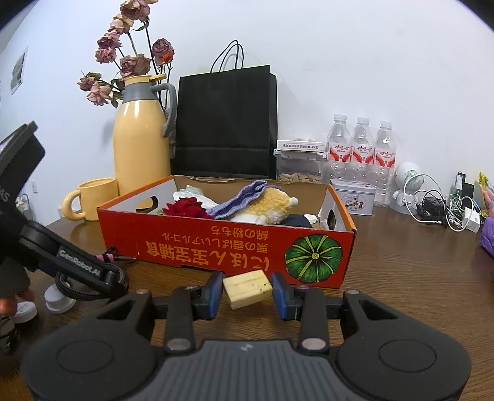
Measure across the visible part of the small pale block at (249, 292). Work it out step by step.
Actual size ≈ 2.1 cm
Endpoints: (243, 273), (253, 304)
Size in pixels = √((253 − 243)² + (304 − 273)²) = 33 px
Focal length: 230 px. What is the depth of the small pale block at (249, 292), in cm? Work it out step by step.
Depth = focal length × actual size ÷ size in pixels = 230 × 2.1 ÷ 33 = 14.6 cm
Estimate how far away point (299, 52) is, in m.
0.483
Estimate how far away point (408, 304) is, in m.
0.196
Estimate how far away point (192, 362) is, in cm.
4.8
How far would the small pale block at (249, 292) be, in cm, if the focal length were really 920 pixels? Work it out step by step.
Depth = focal length × actual size ÷ size in pixels = 920 × 2.1 ÷ 33 = 58.5 cm
